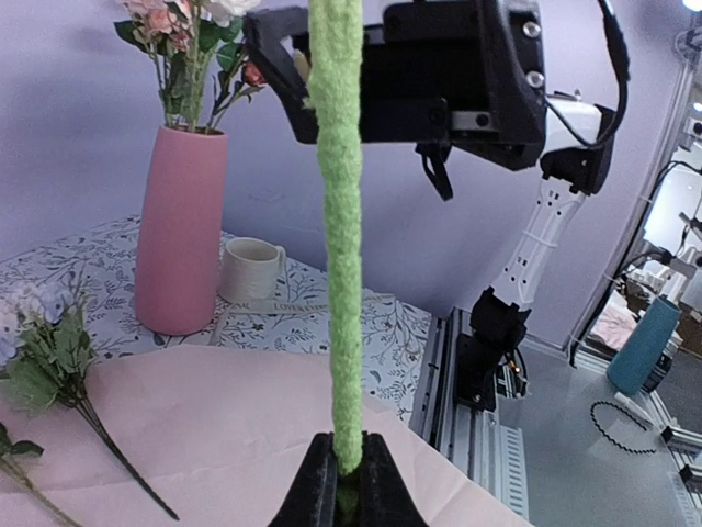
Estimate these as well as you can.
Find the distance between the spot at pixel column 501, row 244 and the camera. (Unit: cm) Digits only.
72.6
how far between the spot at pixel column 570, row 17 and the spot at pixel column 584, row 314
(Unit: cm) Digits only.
62.4
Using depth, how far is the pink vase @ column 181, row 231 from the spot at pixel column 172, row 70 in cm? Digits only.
19.1
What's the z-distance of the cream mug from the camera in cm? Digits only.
56.2
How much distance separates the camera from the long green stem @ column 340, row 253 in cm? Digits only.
6.5
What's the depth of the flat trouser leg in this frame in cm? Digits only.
Flat trouser leg not found
